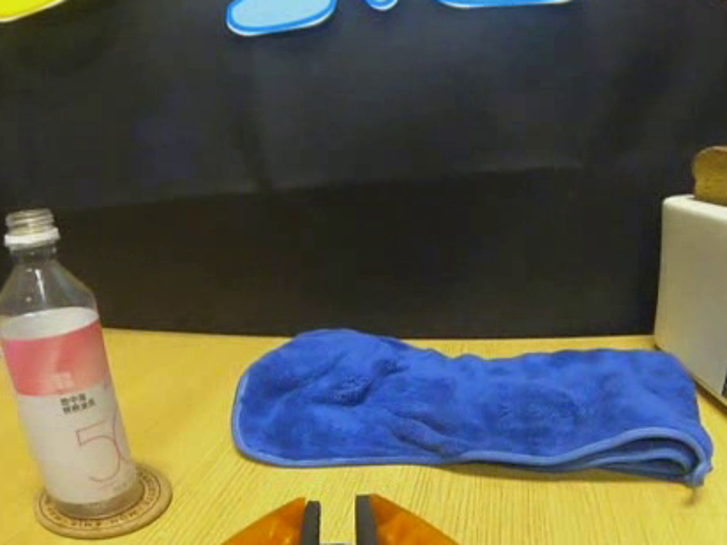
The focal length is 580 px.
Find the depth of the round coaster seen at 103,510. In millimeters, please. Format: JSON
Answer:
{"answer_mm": 269}
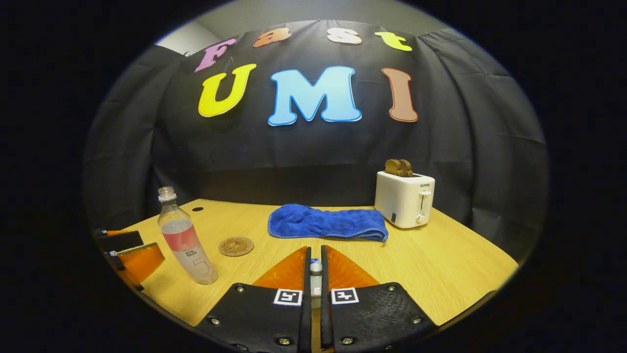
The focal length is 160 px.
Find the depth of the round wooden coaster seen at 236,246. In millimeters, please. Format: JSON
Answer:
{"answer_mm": 310}
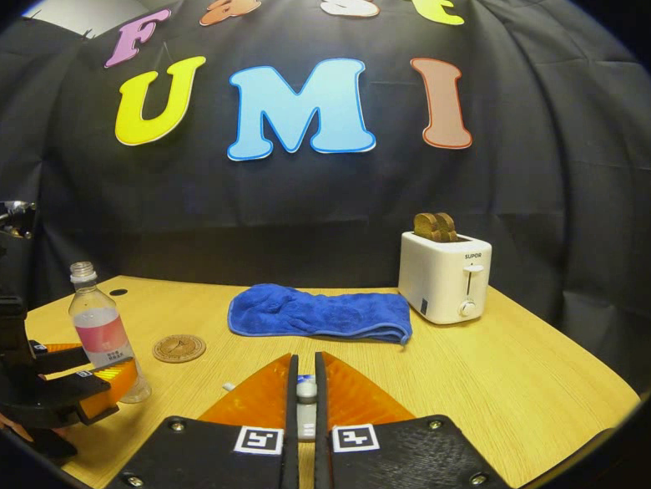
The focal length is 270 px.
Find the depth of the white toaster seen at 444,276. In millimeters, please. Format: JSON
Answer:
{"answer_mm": 412}
